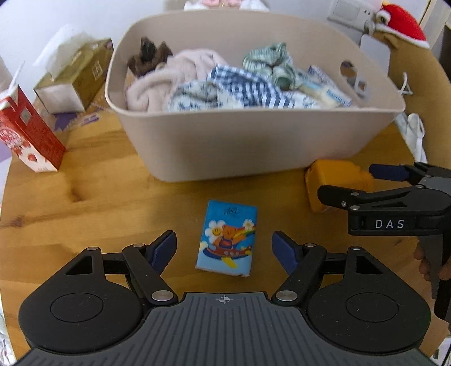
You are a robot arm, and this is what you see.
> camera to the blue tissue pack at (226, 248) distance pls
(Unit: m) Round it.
0.18 m
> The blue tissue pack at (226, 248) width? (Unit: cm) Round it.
5 cm
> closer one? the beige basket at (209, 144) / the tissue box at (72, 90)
The beige basket
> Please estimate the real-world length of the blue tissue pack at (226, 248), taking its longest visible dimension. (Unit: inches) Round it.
3 in
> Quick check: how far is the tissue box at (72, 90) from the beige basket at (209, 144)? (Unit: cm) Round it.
25 cm
